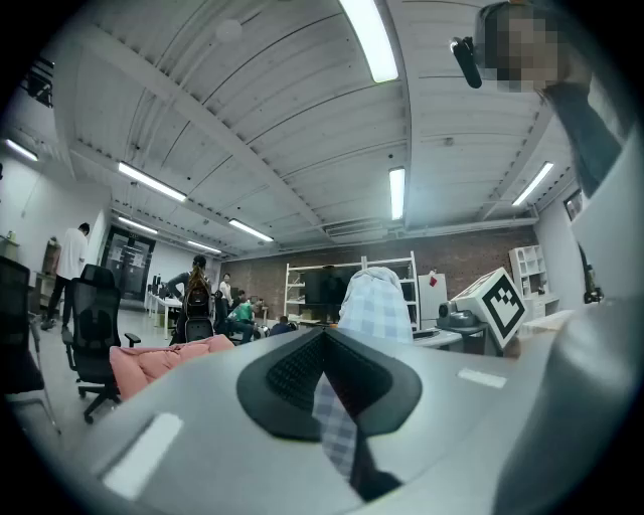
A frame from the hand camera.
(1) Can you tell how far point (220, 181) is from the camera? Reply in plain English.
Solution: Its depth is about 2.29 m.
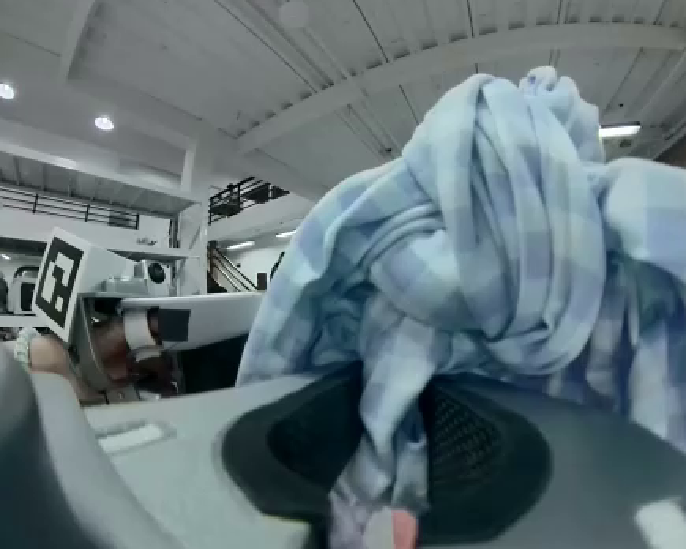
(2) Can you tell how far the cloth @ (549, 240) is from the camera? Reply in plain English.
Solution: Its depth is about 0.05 m.
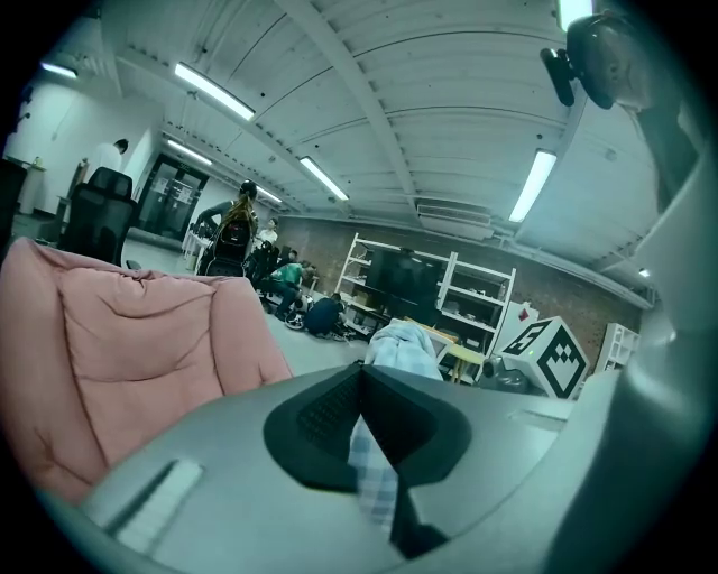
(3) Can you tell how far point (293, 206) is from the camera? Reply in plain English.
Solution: Its depth is about 5.05 m.
